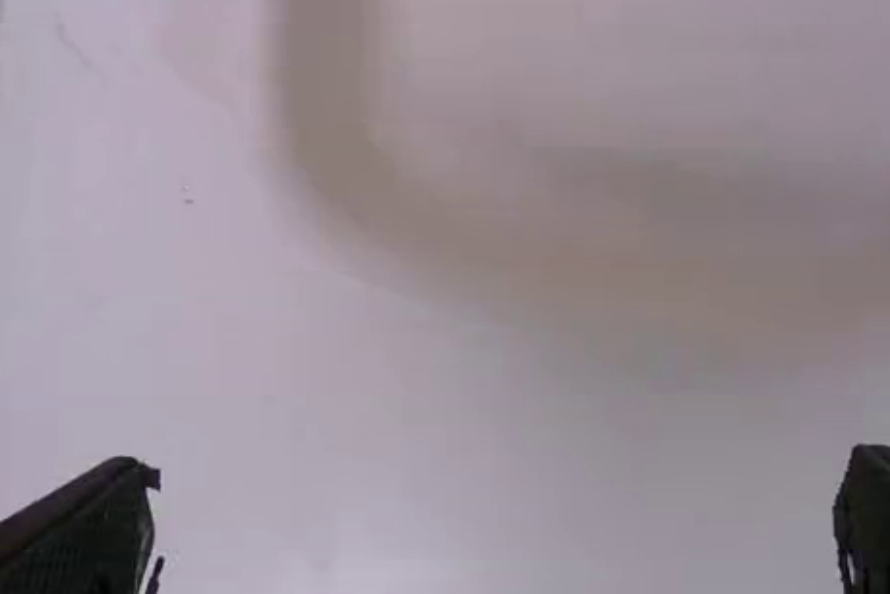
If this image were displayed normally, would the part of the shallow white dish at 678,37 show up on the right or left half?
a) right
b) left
a) right
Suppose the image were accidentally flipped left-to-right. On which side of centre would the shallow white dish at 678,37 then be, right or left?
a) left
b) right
a) left
